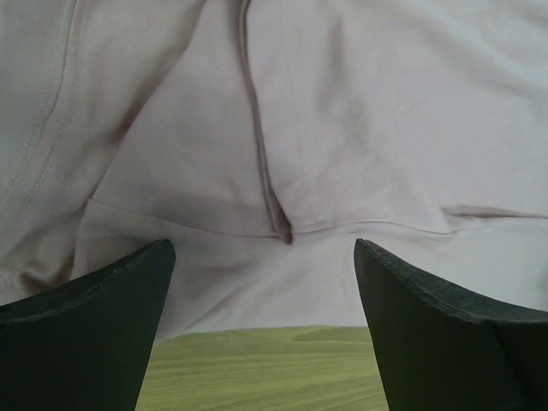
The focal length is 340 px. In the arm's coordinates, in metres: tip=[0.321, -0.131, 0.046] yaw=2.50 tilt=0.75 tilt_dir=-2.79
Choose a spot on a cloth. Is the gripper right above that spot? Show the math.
Cloth: pixel (204, 124)
Going straight down, the gripper lands at: (236, 225)
Gap right in the picture: about -0.014 m
Gap up in the picture: about 0.053 m
Picture right, in the arm's axes = (cos(yaw), sin(yaw)) = (cos(2.50), sin(2.50)) = (-0.801, 0.598)
Picture up, in the arm's axes = (-sin(yaw), cos(yaw)) = (-0.598, -0.801)
Move = gap right * picture right + gap up * picture up = -0.014 * (-0.801, 0.598) + 0.053 * (-0.598, -0.801) = (-0.020, -0.051) m
Goal = tip + move = (0.321, -0.131) + (-0.020, -0.051) = (0.301, -0.182) m
Length of the move = sqrt((-0.020)^2 + (-0.051)^2) = 0.055 m
Lined up (within 0.02 m)? 0.055 >= 0.02, so no
